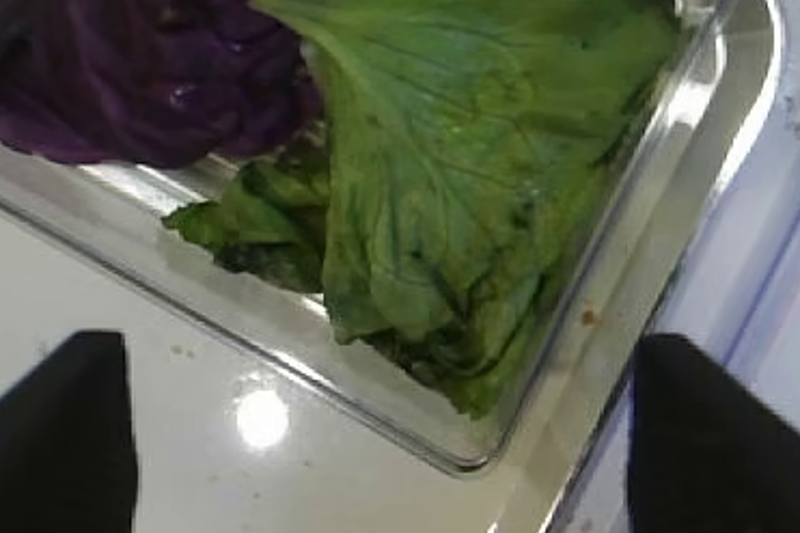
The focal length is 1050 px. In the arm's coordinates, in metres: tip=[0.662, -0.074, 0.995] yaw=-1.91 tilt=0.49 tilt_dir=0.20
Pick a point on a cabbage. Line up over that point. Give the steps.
Cabbage: pixel (121, 48)
Spot straight below the gripper: (530, 277)
Offset right in the image ~ -0.102 m
Offset up in the image ~ 0.056 m
Image right, in the arm's axes = (cos(yaw), sin(yaw)) = (cos(-1.91), sin(-1.91)) = (-0.333, -0.943)
Image up, in the arm's axes = (-sin(yaw), cos(yaw)) = (0.943, -0.333)
Move = offset right * image right + offset up * image up = -0.102 * (-0.333, -0.943) + 0.056 * (0.943, -0.333) = (0.087, 0.078) m
New position = tip + move = (0.662, -0.074) + (0.087, 0.078) = (0.749, 0.004) m
Distance to move = sqrt(0.087**2 + 0.078**2) = 0.117 m
Lined up to begin with (within 0.02 m)? 0.117 >= 0.02, so no
